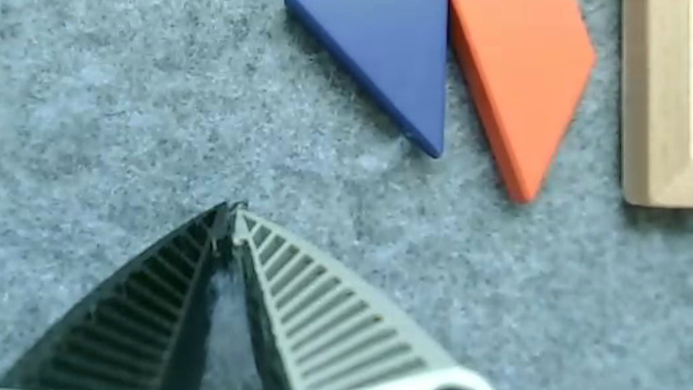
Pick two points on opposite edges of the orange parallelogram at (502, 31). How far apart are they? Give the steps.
Real size ≈ 2.7 cm
Endpoints: (455, 49), (579, 5)
Size in the image = √((579 - 455)² + (49 - 5)²) = 132 px
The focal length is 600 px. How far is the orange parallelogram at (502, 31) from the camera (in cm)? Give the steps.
Depth = focal length · real size / size in the image = 600 · 2.7 / 132 = 12.3 cm
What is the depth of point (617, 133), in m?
0.14
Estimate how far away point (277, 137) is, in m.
0.13
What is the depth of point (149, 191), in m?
0.13
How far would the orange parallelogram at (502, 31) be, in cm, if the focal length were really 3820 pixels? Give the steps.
Depth = focal length · real size / size in the image = 3820 · 2.7 / 132 = 78.1 cm
